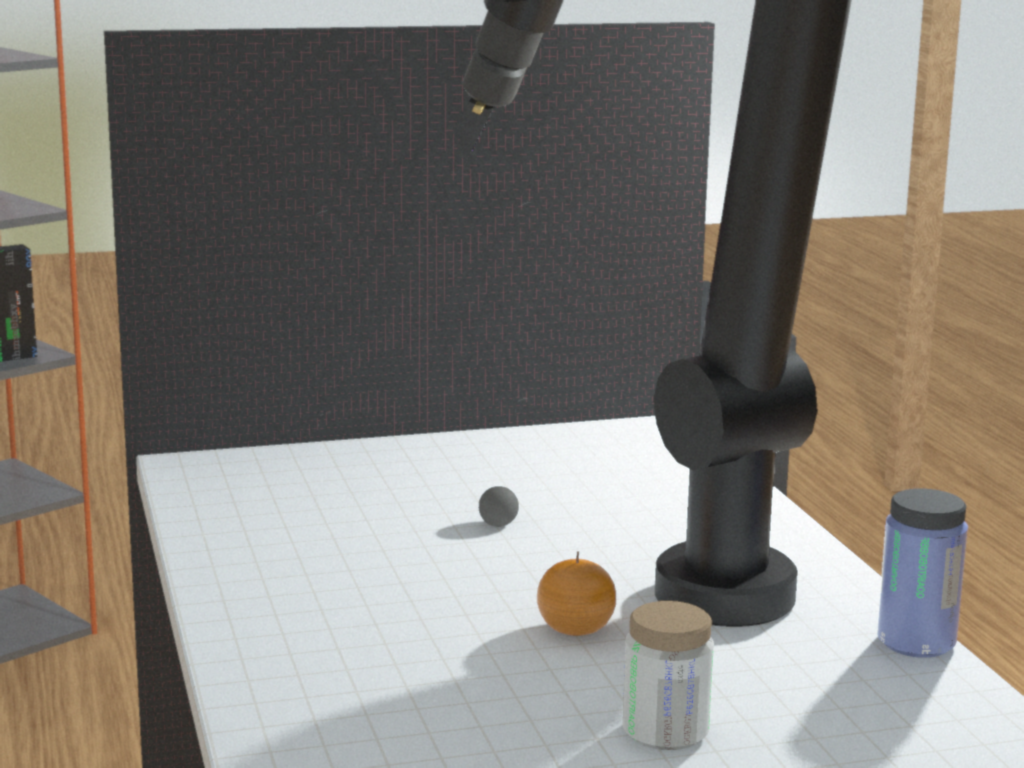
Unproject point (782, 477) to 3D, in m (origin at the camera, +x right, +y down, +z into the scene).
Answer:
(0.417, 0.144, 2.772)

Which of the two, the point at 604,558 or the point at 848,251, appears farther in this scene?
the point at 848,251

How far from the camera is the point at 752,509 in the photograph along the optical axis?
152.9 centimetres

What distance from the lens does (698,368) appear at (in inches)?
58.54

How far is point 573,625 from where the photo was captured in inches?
58.48

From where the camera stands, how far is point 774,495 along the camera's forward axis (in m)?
1.839

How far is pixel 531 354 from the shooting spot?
2.018 metres

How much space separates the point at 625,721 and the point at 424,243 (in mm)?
752

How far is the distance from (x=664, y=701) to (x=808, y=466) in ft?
8.751

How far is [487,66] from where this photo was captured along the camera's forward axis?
5.779 feet

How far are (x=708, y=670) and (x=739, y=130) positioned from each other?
426mm

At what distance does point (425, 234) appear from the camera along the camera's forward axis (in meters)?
1.943

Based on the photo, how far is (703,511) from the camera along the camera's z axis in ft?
5.041

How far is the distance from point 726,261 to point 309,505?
54.9 centimetres

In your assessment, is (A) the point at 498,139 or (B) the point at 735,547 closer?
(B) the point at 735,547

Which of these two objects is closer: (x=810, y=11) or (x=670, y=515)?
(x=810, y=11)

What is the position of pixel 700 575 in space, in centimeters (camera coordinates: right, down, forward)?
(16.3, 16.5, 155.0)
